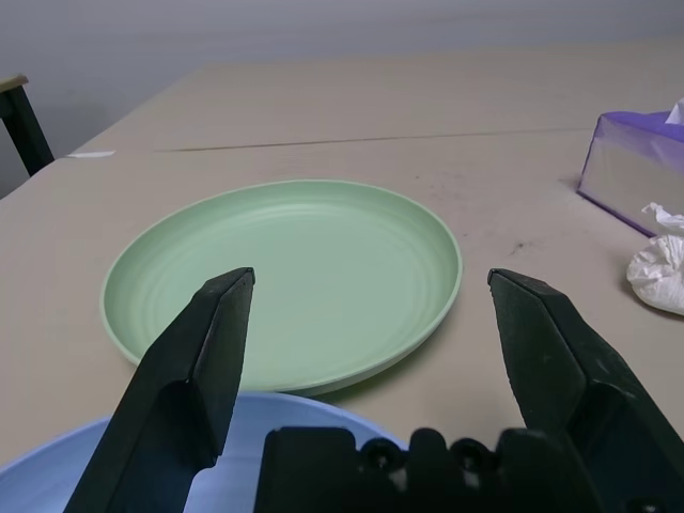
Query: in the picture how much farther away the spot at x=47, y=154 is than the spot at x=533, y=229
(in meters) Number only.
Result: 0.845
Query: Which is nearest the camera out of the spot at x=255, y=367 and the spot at x=348, y=180?
Result: spot at x=255, y=367
Query: How distant is the spot at x=47, y=154 from the spot at x=546, y=481 (meters)? Number only.
Result: 1.405
Query: So how far away from us is the spot at x=321, y=386 in this picture (meters)? Number only.
Result: 0.168
Query: Find the depth of the spot at x=546, y=481. (in meters) Number only.
Result: 0.057
Query: If I'm looking through this camera, how far away is the spot at x=83, y=74 (meters)? Number only.
Result: 1.271
Query: How far is the spot at x=348, y=180 to the spot at x=321, y=386 (meters)? Number only.
Result: 0.254
